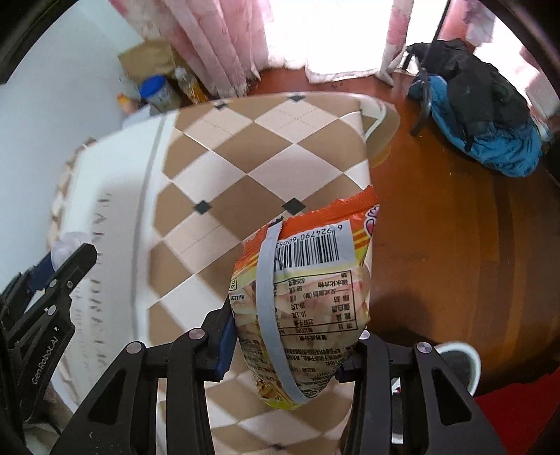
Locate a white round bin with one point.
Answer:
[459, 354]

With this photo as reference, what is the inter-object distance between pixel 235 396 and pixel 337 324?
15.8 cm

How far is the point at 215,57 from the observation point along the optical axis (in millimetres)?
486

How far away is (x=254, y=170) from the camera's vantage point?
179mm

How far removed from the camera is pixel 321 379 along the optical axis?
70 millimetres

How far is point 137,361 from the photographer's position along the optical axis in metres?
0.056

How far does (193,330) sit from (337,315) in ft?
0.190

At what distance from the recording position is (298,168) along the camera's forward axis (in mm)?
173

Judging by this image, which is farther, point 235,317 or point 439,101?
point 439,101

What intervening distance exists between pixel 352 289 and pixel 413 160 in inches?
28.22

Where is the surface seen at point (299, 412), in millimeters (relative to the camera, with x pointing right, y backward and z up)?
(19, -143, -153)

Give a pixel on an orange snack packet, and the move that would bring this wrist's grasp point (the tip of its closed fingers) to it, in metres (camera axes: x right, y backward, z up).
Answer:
(308,280), offset (0.009, 0.060, 0.022)

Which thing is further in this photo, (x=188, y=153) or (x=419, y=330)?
(x=419, y=330)

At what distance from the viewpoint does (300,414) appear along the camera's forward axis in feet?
0.468

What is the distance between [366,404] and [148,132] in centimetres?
31.3

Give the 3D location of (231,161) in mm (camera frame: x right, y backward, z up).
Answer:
(-42, -185, 69)

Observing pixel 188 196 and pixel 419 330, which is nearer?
pixel 188 196

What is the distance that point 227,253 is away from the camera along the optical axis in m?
0.173

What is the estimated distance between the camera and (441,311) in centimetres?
49.6
